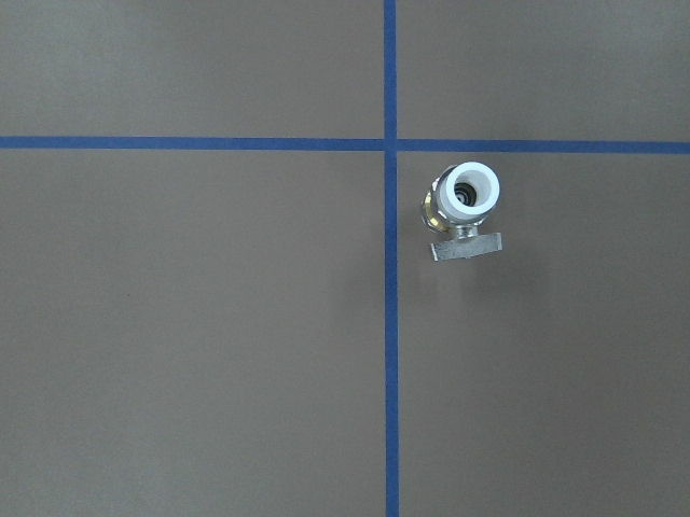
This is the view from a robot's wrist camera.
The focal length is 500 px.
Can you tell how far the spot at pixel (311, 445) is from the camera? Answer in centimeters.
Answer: The camera is 38.9 centimeters from the spot at pixel (311, 445).
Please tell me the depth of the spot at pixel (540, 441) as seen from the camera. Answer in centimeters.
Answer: The camera is 39.0 centimeters from the spot at pixel (540, 441).
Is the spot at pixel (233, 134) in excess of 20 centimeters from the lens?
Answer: yes
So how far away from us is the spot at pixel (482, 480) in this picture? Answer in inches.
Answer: 15.3 inches, roughly.
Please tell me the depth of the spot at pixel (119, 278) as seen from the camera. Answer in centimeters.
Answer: Maybe 39.6 centimeters.
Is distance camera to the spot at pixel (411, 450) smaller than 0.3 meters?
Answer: no
